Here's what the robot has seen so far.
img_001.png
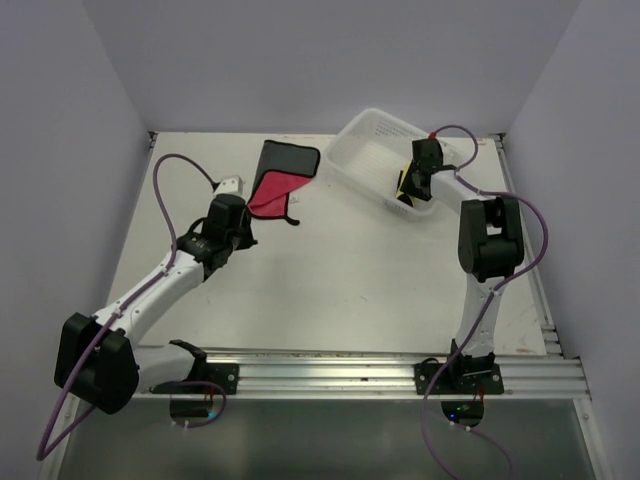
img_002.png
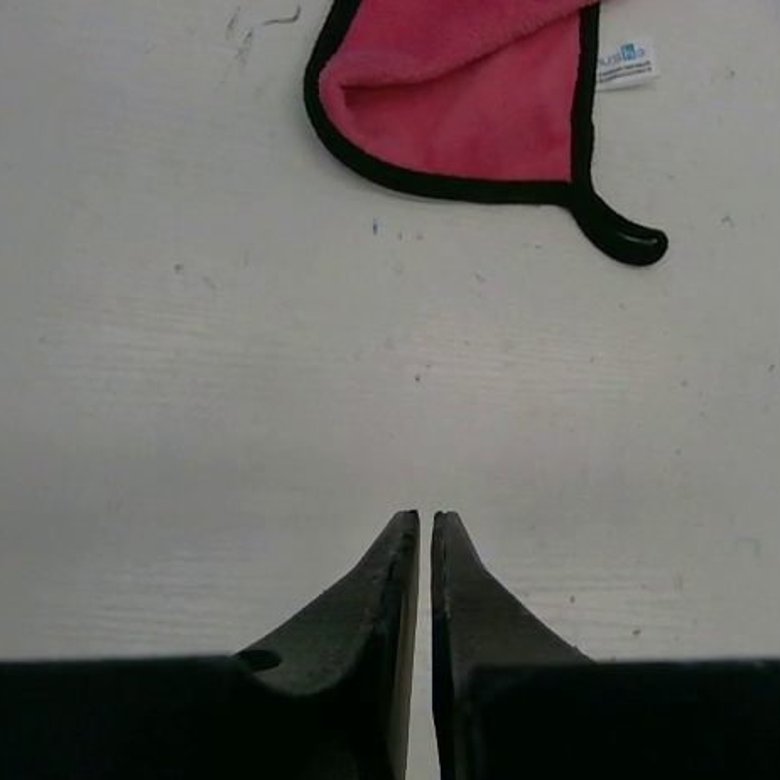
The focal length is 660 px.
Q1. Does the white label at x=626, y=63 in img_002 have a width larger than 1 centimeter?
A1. yes

